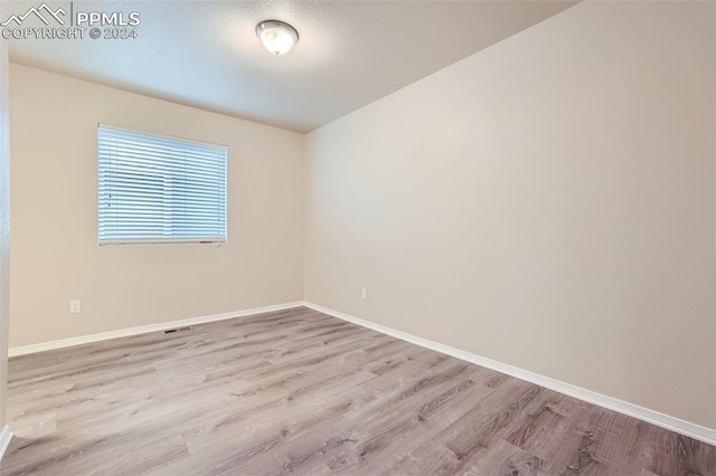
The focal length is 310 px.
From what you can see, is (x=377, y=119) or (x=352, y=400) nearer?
(x=352, y=400)

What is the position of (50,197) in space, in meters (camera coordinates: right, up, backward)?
(-2.84, 0.38, -2.85)

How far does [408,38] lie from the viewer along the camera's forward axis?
7.77 feet

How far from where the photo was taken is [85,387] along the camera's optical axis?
2.17m

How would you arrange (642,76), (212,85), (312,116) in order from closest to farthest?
1. (642,76)
2. (212,85)
3. (312,116)

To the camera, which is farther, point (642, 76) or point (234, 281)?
point (234, 281)

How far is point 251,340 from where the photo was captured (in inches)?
124

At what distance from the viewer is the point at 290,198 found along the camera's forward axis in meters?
4.52

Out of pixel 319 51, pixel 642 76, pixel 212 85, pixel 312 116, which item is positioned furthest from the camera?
pixel 312 116

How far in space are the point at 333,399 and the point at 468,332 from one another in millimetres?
1309

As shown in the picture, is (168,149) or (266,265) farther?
(266,265)

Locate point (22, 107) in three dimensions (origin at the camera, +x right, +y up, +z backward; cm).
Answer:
(-296, 115, -272)

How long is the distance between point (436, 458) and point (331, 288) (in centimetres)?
279

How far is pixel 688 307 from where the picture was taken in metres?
1.68

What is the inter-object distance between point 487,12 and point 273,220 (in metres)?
3.33

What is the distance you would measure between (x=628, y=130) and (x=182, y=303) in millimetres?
4319

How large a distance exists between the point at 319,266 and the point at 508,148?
285 cm

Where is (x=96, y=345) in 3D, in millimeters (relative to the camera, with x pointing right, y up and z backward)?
(-2496, -1032, -2943)

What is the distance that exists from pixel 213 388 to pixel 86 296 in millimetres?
1923

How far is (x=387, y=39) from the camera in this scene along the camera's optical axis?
7.79 ft

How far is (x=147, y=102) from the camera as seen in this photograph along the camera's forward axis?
3340mm

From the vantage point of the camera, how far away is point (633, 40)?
1.84m

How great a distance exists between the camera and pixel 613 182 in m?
1.92
